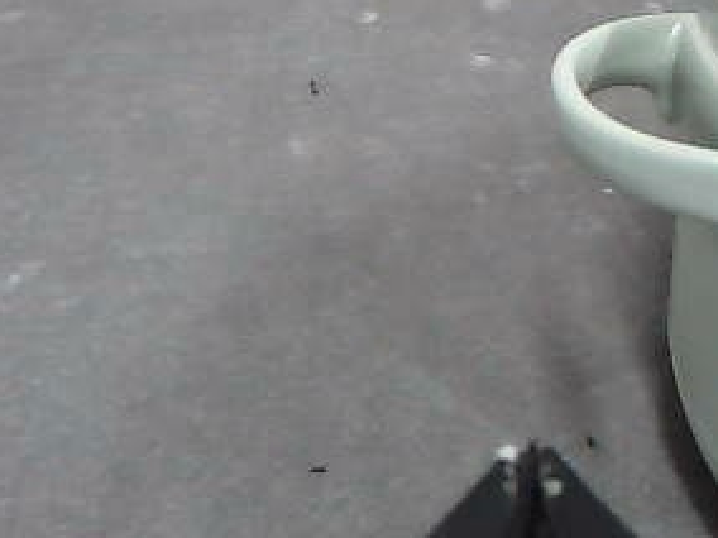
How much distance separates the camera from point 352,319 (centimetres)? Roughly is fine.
About 36 cm from the camera.

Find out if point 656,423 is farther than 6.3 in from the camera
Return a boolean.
true

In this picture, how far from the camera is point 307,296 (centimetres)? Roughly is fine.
Maybe 38 cm.

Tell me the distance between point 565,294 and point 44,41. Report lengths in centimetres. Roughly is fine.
Somewhere around 34 cm.

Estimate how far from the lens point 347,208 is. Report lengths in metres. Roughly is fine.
Around 0.42 m.

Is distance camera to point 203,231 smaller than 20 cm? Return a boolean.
false

